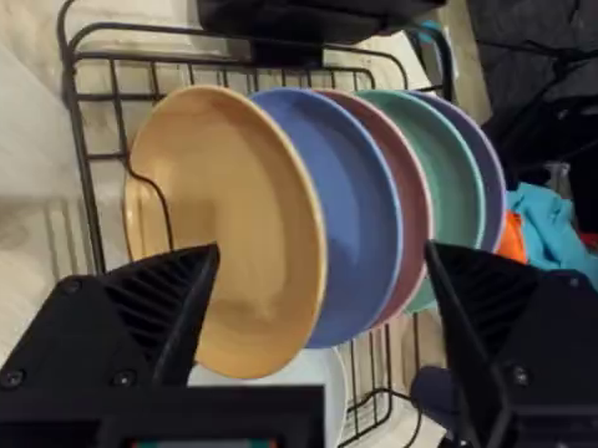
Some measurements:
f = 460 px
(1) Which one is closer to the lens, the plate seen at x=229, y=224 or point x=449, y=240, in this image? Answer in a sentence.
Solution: Between the plate seen at x=229, y=224 and point x=449, y=240, the one that comes first in depth is the plate seen at x=229, y=224.
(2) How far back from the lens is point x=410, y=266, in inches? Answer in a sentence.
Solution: The depth of point x=410, y=266 is 11.0 in.
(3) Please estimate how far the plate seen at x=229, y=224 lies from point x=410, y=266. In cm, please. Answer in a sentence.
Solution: distance from the plate seen at x=229, y=224 to point x=410, y=266 is roughly 11.3 cm
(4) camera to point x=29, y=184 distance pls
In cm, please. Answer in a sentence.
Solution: The camera is separated from point x=29, y=184 by 29.9 cm.
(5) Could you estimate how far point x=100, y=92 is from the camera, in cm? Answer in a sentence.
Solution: The distance between the lens and point x=100, y=92 is 31.9 cm.
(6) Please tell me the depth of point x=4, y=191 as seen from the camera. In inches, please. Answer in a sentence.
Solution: The z-distance from the camera to point x=4, y=191 is 11.5 in.
